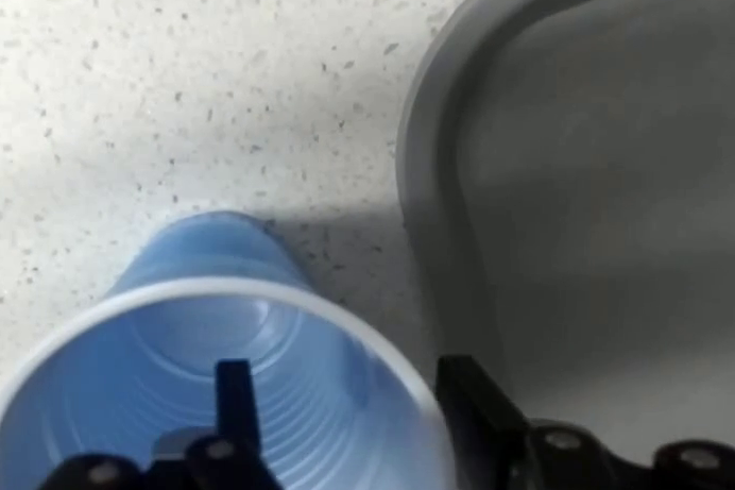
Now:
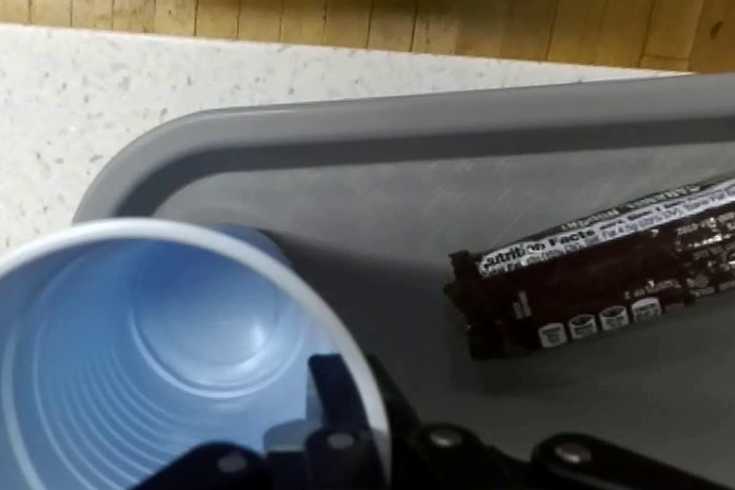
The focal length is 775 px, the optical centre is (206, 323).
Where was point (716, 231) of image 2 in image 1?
out of view
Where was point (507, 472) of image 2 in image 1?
on the gripper
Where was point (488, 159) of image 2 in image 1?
out of view
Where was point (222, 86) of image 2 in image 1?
out of view
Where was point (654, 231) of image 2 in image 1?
out of view
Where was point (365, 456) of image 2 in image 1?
on the gripper
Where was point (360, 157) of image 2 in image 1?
out of view
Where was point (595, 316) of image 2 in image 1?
out of view
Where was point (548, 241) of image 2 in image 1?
out of view
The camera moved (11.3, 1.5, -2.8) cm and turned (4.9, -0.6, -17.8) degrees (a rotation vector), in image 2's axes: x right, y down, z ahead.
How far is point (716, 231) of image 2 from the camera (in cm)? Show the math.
Same point in image 1: out of view, so can't triangulate
Estimated depth ≈ 21.6 cm
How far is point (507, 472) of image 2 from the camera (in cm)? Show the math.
Same point in image 1: it moves with the camera, so can't triangulate
Estimated depth ≈ 11.9 cm
